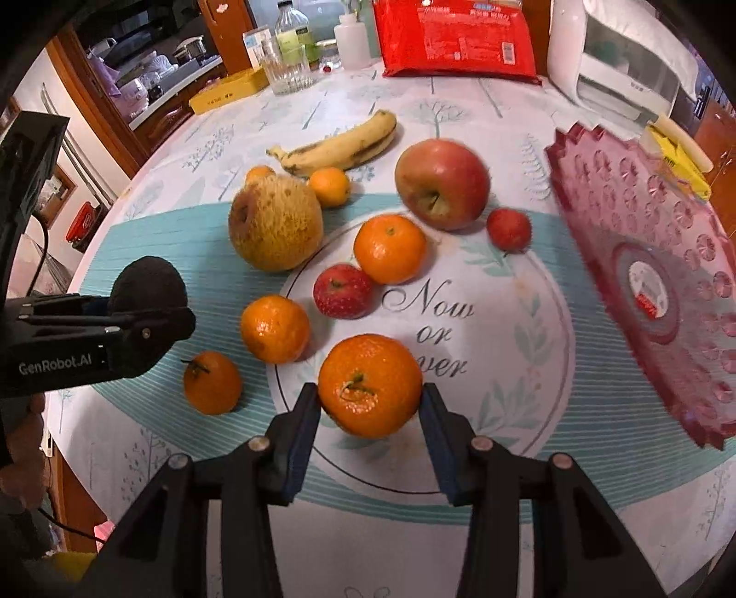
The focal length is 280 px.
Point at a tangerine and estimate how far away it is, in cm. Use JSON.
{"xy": [369, 387], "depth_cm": 10.6}
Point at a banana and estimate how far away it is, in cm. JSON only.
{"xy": [351, 148], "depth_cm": 21.8}
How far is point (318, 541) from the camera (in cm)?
12.4
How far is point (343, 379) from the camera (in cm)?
10.9
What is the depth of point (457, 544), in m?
0.11
